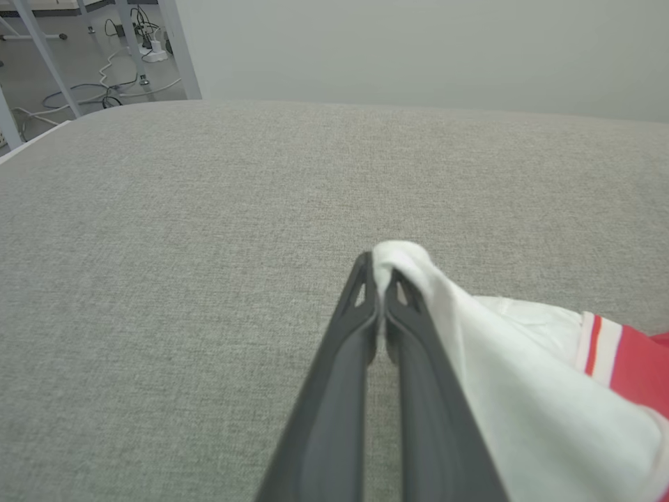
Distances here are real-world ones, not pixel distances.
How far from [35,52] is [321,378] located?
2.62 m

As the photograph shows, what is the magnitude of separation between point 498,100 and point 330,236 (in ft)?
1.69

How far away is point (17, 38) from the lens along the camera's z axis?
205.5cm

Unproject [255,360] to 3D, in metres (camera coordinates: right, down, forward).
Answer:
(-0.035, 0.049, 0.157)

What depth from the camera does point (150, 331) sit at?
171 millimetres

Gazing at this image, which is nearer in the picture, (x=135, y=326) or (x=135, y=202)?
(x=135, y=326)

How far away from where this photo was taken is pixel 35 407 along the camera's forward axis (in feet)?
0.50

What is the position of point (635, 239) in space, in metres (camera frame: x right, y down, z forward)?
(0.187, -0.007, 0.191)

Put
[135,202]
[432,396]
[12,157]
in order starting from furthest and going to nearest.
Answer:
[12,157], [135,202], [432,396]

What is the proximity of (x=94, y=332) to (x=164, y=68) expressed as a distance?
1786mm

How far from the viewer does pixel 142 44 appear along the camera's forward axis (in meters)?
1.72

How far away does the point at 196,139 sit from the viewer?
30.2 centimetres

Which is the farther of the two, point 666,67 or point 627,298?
point 666,67

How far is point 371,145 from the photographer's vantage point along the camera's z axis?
28.0 centimetres

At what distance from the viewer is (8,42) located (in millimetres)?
2016

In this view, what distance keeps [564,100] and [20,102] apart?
1.85 m

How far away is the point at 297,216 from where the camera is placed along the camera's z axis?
0.718 feet

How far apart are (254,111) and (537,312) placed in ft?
1.04

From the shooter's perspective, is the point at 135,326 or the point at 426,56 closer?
the point at 135,326

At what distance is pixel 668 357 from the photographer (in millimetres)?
132

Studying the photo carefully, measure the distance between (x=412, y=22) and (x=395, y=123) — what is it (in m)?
0.30

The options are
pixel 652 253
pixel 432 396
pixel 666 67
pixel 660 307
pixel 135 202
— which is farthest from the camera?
pixel 666 67

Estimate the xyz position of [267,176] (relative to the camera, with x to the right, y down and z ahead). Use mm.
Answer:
(-48, -55, 252)
